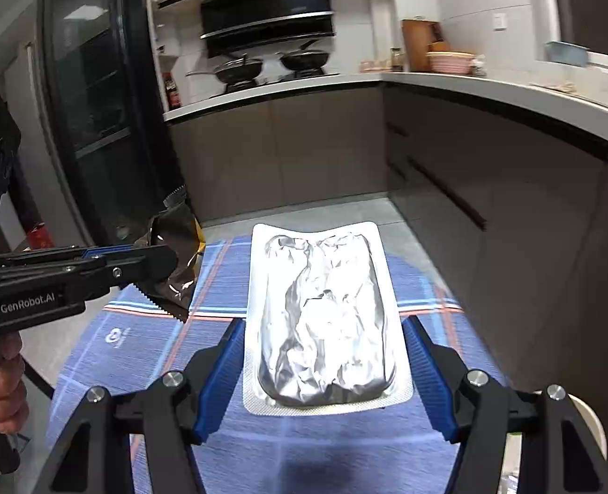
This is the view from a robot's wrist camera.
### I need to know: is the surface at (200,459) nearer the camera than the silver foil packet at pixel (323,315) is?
No.

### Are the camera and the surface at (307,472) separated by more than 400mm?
No.

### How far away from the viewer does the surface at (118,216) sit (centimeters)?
About 119.1cm.

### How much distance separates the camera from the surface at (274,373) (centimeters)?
About 10.6cm.

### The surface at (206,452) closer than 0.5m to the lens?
Yes.

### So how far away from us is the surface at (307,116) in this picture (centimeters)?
About 148.5cm.

